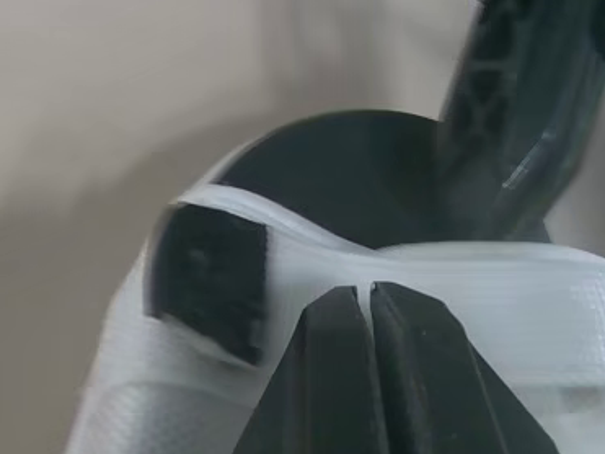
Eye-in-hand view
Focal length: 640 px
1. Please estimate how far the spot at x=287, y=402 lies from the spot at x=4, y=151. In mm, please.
101mm
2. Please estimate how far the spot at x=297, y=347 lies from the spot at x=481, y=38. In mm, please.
93mm
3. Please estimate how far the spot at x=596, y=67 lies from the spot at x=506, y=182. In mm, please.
32mm
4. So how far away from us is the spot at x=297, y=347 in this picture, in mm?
75mm
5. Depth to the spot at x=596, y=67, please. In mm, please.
136mm
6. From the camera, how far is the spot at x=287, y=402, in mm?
67mm
